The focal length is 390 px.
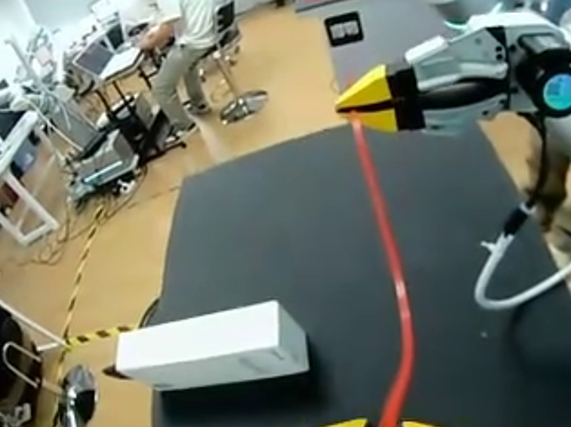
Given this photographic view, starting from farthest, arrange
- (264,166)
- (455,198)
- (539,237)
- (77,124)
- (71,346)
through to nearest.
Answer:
(77,124) → (71,346) → (264,166) → (455,198) → (539,237)

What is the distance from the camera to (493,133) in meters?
1.73

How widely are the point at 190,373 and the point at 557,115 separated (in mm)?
541

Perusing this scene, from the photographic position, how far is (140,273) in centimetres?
203.3

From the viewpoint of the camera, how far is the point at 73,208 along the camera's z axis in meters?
2.88

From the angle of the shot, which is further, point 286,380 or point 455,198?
point 455,198

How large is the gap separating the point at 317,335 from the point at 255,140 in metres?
1.98

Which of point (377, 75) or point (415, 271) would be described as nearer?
point (377, 75)

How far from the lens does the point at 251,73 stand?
3.11 meters

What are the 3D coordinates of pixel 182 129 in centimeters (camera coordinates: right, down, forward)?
(-76.5, -60.5, 269.7)

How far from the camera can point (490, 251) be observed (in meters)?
0.52

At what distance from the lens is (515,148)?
1.62m

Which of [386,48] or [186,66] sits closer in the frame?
[386,48]

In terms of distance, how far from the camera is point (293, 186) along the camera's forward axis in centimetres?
77.3

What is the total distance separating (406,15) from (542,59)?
1.55 metres

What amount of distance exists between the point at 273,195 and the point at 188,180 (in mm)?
272

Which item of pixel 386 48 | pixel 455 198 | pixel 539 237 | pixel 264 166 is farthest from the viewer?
pixel 386 48

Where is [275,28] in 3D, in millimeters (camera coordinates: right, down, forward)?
(-209, -1941, 3746)

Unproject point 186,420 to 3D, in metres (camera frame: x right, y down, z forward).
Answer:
(-0.175, 0.313, 0.534)

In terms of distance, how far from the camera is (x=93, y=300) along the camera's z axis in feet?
6.76

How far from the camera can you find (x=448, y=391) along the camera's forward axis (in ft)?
1.38

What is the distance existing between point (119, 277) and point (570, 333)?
7.182 ft

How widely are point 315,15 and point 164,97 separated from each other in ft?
4.20
